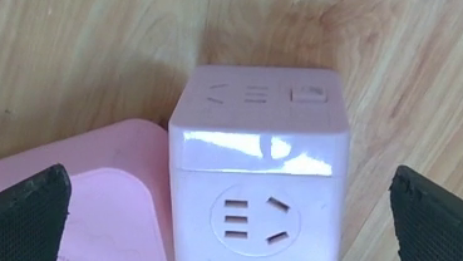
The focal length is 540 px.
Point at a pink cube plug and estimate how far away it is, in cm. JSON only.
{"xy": [256, 173], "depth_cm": 17.6}
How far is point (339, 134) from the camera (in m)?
0.170
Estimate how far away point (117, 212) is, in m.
0.199
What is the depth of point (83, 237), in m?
0.210
